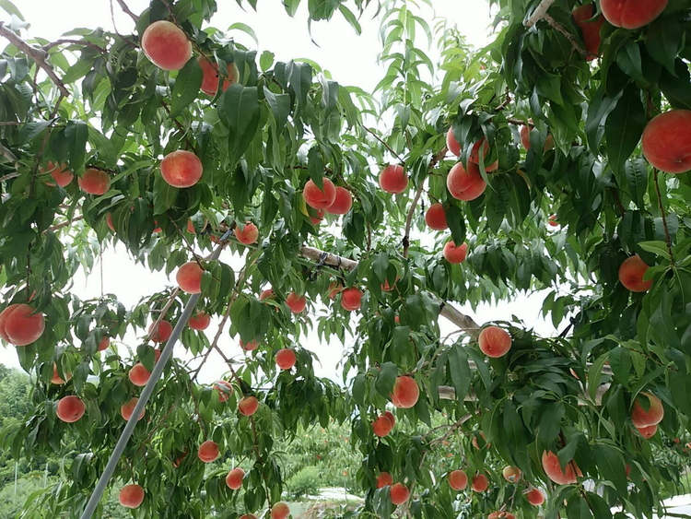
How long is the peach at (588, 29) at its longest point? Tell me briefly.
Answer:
Estimated 3.1 inches.
